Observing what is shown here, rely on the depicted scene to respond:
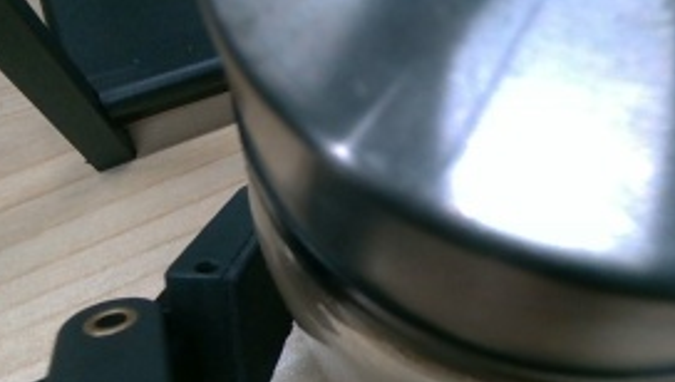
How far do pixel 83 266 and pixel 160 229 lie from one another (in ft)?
0.05

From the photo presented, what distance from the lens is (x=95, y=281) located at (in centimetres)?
10.4

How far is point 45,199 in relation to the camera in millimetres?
113

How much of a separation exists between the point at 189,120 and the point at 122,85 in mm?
14

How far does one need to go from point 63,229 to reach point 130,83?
31 millimetres

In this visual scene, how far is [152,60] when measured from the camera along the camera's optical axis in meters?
0.12

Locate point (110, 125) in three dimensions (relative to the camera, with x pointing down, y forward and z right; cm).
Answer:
(-1.2, 10.7, -4.2)

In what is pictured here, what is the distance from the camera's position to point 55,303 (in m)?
0.10

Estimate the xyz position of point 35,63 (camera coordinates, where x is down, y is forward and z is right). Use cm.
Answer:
(-1.9, 8.8, -4.5)

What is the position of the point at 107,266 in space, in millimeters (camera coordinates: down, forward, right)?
(14, 105, -41)

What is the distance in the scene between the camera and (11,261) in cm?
10.7

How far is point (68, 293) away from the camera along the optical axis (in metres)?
0.10

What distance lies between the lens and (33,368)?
9.7cm

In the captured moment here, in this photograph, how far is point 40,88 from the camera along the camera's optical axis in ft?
0.30

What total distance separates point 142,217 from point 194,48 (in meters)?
0.04

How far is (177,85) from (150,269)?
1.43 inches

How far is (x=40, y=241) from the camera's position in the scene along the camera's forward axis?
0.355ft
